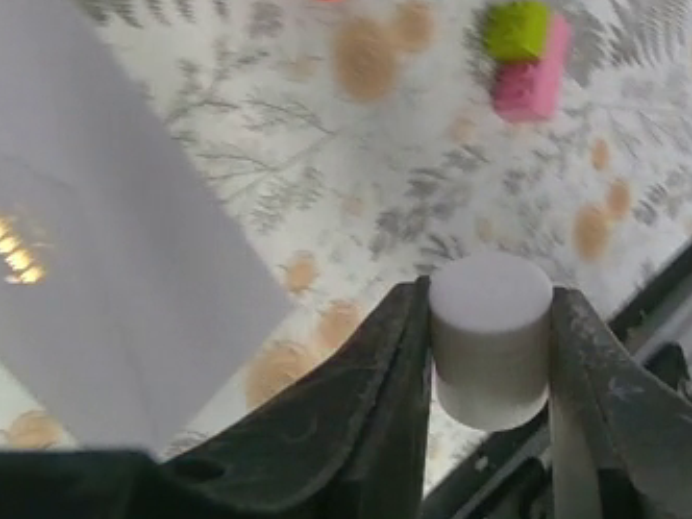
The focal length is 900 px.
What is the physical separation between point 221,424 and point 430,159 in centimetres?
18.4

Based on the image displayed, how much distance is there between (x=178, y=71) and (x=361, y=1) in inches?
4.54

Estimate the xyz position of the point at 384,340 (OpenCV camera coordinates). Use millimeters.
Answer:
(5, 10, 116)

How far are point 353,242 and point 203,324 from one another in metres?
0.093

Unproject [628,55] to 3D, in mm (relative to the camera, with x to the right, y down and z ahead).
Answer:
(207, -149, 626)

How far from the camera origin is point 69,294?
1.264 ft

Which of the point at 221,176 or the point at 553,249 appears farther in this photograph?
the point at 553,249

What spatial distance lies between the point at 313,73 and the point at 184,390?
0.164 metres

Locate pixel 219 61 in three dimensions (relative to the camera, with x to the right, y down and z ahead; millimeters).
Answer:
(-57, -92, 424)

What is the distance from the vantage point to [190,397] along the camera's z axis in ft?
1.384

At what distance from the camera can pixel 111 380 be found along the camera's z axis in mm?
399

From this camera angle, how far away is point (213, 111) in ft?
1.389

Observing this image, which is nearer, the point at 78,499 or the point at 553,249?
the point at 78,499

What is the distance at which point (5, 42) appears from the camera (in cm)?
36.6

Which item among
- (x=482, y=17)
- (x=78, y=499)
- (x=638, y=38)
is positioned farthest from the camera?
(x=638, y=38)

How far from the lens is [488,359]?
0.437 feet

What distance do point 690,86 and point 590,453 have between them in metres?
0.669

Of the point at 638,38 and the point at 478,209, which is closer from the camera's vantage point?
the point at 478,209

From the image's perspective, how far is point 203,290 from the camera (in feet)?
1.387

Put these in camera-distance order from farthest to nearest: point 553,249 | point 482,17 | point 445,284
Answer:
1. point 553,249
2. point 482,17
3. point 445,284

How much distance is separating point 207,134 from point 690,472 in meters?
0.369

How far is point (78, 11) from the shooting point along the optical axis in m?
0.382

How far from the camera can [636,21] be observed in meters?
0.633
